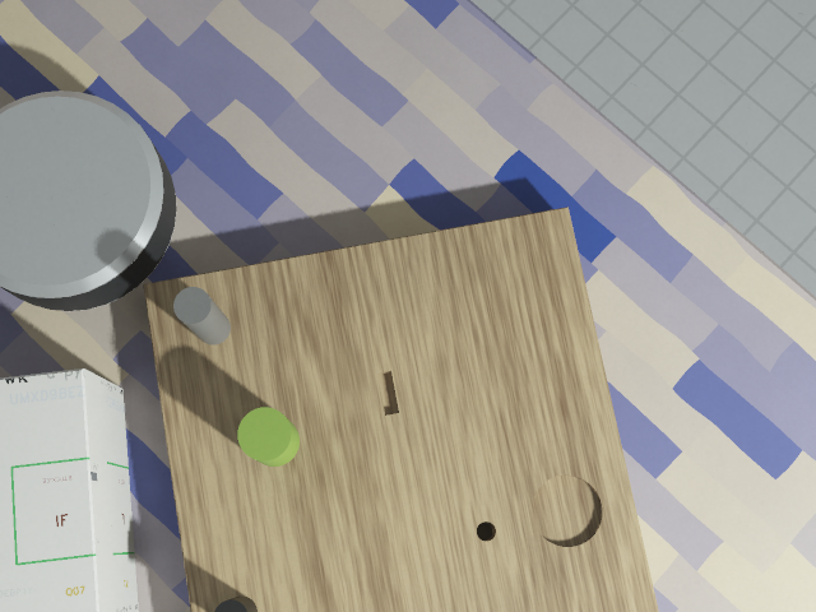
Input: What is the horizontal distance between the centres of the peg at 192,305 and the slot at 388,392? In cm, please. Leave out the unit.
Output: 7.4
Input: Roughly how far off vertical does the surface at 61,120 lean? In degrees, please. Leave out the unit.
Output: 90
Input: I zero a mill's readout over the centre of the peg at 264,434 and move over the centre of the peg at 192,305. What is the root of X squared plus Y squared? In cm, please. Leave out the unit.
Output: 5.1
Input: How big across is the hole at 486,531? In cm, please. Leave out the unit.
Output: 0.7
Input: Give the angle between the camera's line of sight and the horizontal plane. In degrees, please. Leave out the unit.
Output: 79
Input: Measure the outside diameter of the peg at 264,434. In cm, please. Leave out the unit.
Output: 1.9
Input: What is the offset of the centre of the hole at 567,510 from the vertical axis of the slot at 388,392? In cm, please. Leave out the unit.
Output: 8.2
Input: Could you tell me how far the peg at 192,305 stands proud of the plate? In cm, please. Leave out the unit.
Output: 4.6
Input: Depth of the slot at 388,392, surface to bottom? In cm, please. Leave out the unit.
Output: 0.4
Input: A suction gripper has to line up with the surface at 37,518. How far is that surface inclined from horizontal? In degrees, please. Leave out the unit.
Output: 0
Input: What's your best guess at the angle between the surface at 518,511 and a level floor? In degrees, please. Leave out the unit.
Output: 0
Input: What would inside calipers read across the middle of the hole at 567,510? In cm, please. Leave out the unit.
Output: 2.7
